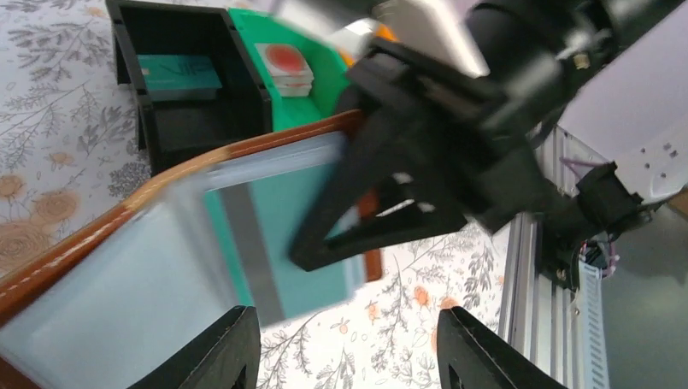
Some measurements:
Could you estimate how far the point at x=385, y=367 is from the camera? No need to be exact.
=> 355 millimeters
Tell me the distance from the camera to the point at x=211, y=44. No need to be exact.
=> 437 millimeters
Which sits closer to the camera, the point at x=565, y=135 or the point at x=526, y=343, in this frame?
=> the point at x=526, y=343
What's the distance from my viewpoint to the point at x=55, y=129? No need to be exact.
=> 346 millimeters
Tell me: the point at x=127, y=117 or the point at x=512, y=186, which is nearer the camera?
=> the point at x=512, y=186
